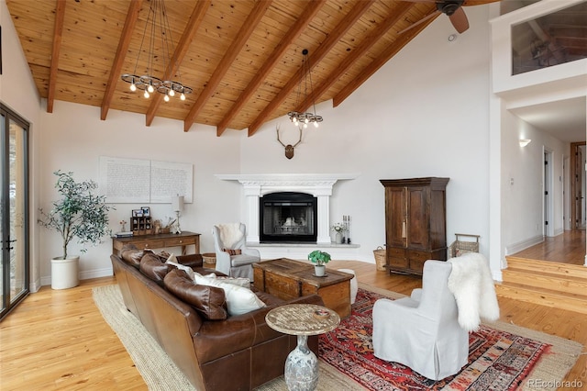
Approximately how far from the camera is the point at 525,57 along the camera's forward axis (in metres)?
4.31

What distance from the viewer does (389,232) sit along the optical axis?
5637mm

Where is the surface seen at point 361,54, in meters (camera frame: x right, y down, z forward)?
(1.28, -2.64, 5.66)

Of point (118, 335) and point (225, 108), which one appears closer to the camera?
point (118, 335)

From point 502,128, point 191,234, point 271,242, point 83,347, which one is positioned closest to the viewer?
point 83,347

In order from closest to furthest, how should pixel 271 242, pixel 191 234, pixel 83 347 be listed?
pixel 83 347 → pixel 191 234 → pixel 271 242

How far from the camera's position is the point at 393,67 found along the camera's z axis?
20.4ft

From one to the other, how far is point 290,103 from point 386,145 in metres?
2.34

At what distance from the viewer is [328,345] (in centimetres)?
292

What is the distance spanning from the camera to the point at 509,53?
4367 mm

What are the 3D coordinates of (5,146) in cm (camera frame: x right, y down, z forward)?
(-358, -61, 376)

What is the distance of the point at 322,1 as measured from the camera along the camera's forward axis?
4.09 m

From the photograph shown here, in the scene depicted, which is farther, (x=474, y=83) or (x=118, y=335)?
(x=474, y=83)

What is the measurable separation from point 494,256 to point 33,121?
741 centimetres

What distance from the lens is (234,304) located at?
88.9 inches

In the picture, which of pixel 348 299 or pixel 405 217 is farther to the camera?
pixel 405 217

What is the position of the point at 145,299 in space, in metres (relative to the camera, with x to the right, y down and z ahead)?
(-1.34, 0.94, 2.73)

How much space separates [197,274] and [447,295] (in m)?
2.02

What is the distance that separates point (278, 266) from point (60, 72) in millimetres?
4383

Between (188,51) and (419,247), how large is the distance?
4.97 meters

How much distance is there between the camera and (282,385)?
2314 mm

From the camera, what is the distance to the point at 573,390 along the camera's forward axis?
2.26 metres

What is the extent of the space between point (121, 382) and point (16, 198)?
338cm
